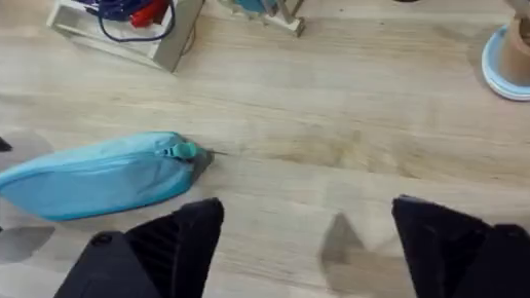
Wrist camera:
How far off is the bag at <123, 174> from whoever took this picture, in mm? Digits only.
393
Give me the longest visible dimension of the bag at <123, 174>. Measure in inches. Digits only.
9.3
